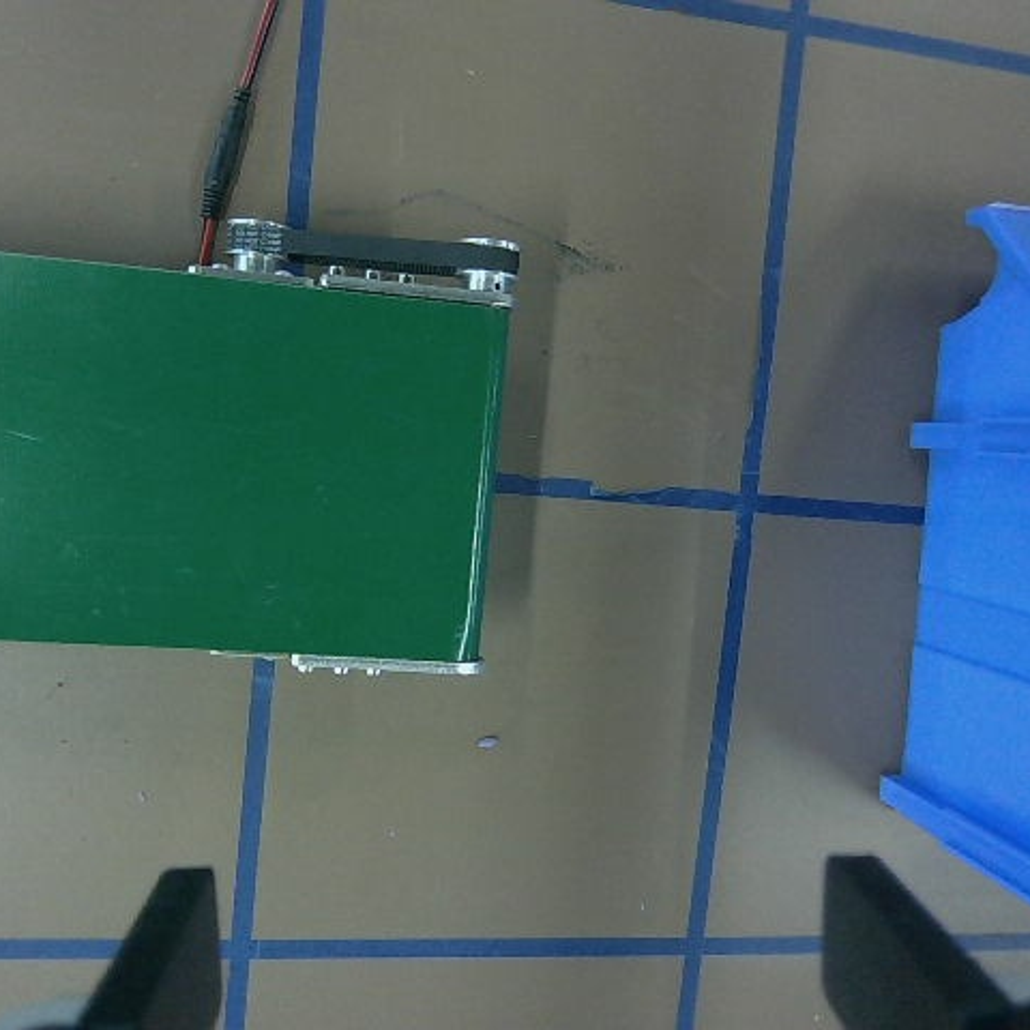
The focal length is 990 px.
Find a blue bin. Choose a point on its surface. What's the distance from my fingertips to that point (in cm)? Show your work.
Where the fingertips would meet: pixel (513, 881), depth ≈ 16.0 cm
Blue bin: pixel (1007, 771), depth ≈ 45.7 cm
Ahead = object depth − fingertip depth = 45.7 − 16.0 = 29.7 cm
Right of the fingertips ≈ 24.9 cm
Down from the fingertips ≈ 6.2 cm
Total distance = √(ahead² + right² + down²) = √(29.7² + 24.9² + 6.2²) = 39.2 cm
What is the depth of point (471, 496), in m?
0.412
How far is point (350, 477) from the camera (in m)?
0.403
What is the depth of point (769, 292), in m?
0.499
